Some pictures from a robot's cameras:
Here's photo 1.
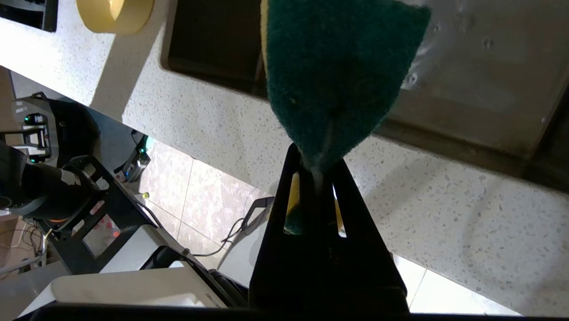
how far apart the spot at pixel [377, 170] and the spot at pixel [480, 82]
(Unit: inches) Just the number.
9.9
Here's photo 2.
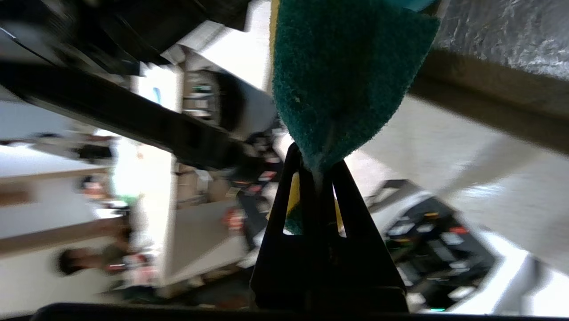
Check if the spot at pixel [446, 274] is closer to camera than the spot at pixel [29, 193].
yes
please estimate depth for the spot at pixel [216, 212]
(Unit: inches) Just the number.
89.9
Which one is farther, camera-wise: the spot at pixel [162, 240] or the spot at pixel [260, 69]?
spot at pixel [162, 240]
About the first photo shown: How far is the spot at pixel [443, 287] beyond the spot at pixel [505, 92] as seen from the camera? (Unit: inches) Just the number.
24.9
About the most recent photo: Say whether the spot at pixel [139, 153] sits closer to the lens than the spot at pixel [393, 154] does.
no
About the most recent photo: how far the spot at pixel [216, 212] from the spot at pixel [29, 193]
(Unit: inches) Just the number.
130.8
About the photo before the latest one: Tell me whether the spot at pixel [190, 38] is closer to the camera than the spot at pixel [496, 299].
no
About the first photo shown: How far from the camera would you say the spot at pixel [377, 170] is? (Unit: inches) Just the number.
10.7
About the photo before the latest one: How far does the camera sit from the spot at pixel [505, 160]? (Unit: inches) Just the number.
15.3
